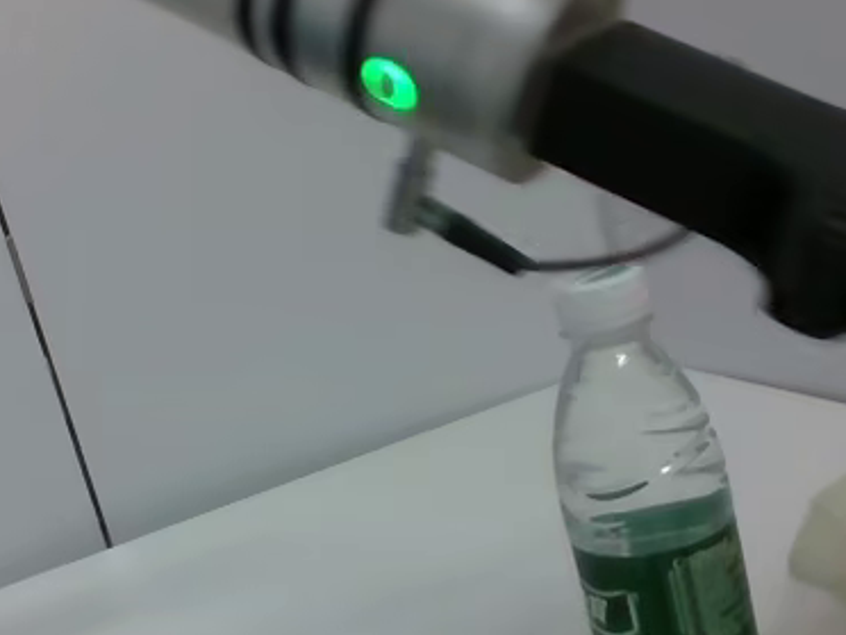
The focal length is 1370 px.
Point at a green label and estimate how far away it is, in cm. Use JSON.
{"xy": [672, 615], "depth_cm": 49.3}
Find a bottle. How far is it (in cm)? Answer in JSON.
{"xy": [644, 497], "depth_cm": 48.5}
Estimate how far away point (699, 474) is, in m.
0.485
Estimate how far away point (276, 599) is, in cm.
76.0
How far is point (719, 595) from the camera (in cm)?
49.3
